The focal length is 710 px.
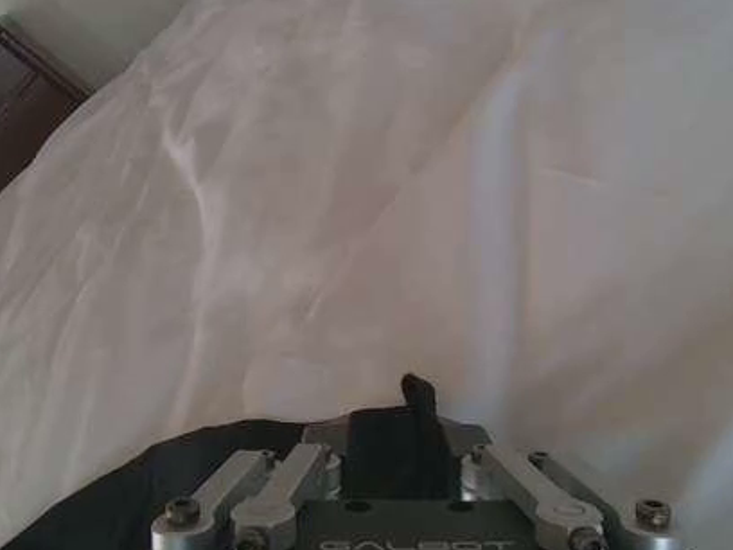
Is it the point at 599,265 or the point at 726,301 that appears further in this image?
the point at 599,265

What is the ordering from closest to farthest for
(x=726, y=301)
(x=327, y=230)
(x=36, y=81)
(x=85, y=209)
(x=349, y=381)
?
(x=726, y=301), (x=349, y=381), (x=327, y=230), (x=85, y=209), (x=36, y=81)

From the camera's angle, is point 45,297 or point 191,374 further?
point 45,297

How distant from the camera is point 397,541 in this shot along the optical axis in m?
0.122

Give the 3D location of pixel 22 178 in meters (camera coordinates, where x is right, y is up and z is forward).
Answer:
(-0.606, 0.169, 1.222)

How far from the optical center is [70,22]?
2904 millimetres

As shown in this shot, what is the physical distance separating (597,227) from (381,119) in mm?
177

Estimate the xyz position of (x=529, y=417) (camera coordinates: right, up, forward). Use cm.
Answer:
(4.5, -4.0, 19.4)

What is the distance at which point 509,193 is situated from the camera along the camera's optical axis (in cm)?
24.6

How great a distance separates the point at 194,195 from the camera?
506 millimetres

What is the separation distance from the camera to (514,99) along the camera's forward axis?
0.893 ft

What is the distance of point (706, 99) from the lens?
0.702 ft

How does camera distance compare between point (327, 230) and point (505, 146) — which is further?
point (327, 230)

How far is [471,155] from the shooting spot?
0.888 ft

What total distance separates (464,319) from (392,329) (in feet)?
0.105

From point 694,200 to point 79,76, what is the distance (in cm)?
319.8

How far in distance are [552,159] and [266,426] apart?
0.467 feet

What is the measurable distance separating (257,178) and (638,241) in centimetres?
27.2

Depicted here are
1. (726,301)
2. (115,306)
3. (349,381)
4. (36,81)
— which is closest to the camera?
(726,301)

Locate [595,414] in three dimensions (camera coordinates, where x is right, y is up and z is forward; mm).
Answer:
(59, -36, 180)

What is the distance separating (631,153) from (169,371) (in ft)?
0.869

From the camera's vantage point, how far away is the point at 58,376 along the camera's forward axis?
460mm

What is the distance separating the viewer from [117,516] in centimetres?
31.4
